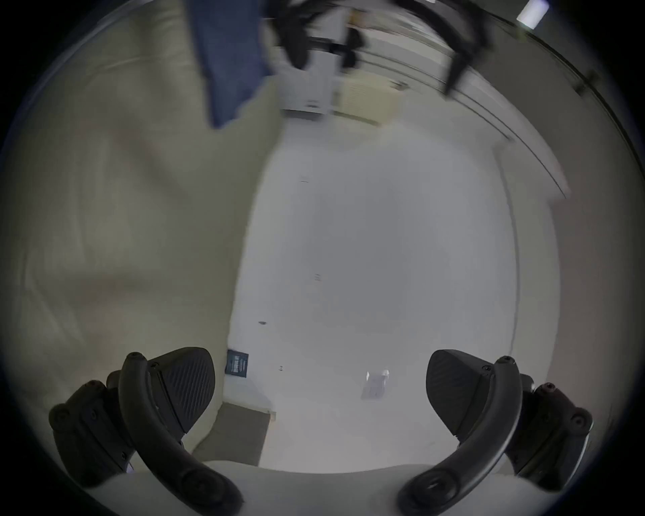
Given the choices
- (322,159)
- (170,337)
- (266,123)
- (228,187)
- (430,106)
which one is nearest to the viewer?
(170,337)

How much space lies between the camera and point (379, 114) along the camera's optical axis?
4.081 ft

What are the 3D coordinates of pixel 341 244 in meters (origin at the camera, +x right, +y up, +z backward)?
(0.119, 0.091, -1.198)

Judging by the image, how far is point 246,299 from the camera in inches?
42.36

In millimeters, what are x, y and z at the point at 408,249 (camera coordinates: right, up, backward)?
(599, 63, -1247)

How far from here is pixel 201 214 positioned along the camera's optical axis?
52.0 centimetres

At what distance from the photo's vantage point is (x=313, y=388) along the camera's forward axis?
3.387 ft

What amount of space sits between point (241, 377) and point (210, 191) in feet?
3.554

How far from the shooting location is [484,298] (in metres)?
1.271

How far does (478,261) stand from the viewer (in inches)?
51.98

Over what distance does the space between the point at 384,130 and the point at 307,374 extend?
2016mm

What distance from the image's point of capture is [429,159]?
142.4cm

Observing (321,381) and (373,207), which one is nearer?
(321,381)

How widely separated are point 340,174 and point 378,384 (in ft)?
4.879

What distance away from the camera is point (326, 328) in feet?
3.620

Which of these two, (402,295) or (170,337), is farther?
(402,295)

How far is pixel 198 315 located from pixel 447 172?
2104 millimetres

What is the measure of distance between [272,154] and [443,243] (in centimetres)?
139.7

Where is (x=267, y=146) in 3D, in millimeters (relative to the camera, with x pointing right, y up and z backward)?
(-319, 651, -958)

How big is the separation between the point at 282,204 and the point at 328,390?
1.244 meters

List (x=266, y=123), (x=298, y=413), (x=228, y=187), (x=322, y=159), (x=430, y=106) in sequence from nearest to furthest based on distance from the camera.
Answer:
(x=228, y=187) < (x=266, y=123) < (x=298, y=413) < (x=322, y=159) < (x=430, y=106)

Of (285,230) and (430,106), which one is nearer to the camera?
(285,230)

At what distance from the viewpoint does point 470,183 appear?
145.9 cm
